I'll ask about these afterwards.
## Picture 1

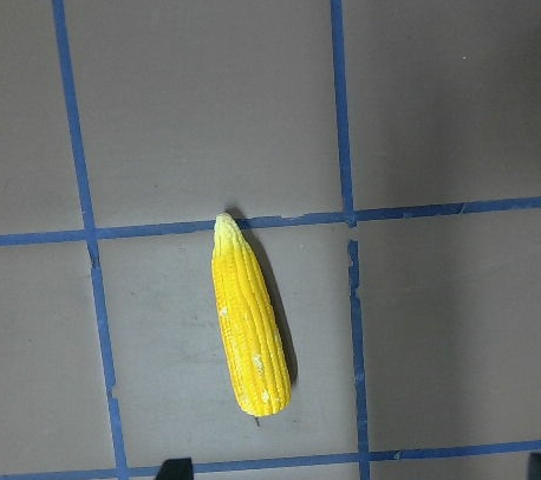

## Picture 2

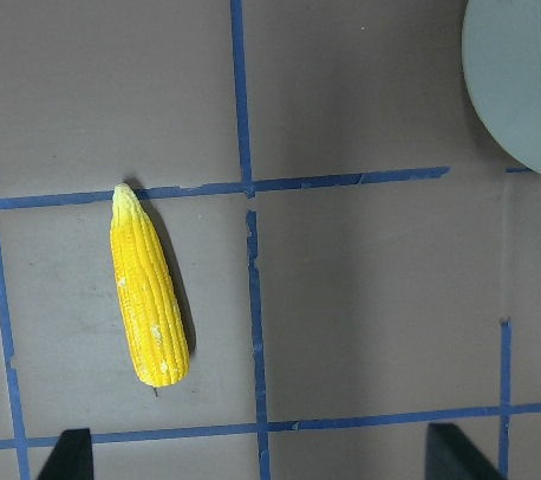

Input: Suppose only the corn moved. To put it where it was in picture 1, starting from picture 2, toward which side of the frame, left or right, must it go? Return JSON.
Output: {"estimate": "right"}
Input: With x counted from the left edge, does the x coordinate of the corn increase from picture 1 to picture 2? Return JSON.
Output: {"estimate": "no"}
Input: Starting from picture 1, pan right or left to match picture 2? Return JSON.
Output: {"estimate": "right"}
